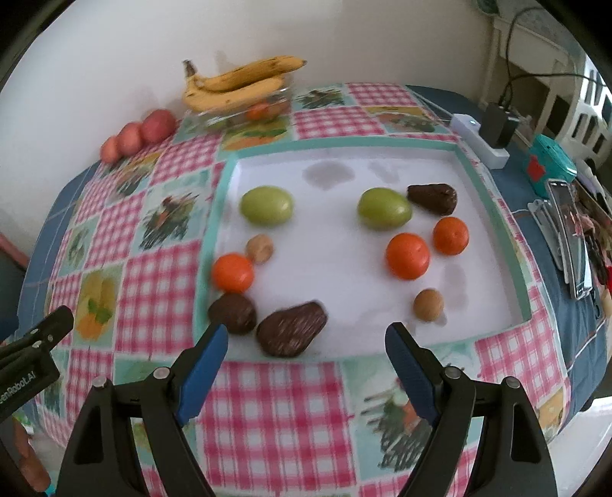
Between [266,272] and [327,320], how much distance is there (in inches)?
2.82

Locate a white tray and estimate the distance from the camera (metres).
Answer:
(344,164), 0.262 metres

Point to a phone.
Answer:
[572, 237]

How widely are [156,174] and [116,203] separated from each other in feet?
0.309

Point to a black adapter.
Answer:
(493, 130)

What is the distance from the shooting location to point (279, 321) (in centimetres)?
16.2

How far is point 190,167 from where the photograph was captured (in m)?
0.301

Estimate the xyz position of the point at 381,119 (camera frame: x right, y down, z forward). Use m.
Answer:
(0.122, -0.227, 0.307)

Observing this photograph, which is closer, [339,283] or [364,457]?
[364,457]

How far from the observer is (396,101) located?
1.144 ft

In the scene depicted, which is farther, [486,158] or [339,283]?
[486,158]

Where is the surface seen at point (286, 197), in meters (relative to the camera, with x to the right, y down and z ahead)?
(-0.017, -0.060, 0.209)

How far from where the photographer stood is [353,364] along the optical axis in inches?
6.66

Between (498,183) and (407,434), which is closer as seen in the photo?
(407,434)

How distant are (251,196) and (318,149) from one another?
0.369 feet

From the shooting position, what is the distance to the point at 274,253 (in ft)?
0.717

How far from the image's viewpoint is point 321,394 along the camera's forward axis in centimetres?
16.1

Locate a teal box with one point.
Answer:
(550, 164)

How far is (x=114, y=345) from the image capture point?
0.632 ft

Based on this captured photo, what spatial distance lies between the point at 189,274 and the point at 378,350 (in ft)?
0.637

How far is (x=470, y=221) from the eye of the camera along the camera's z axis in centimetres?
21.0
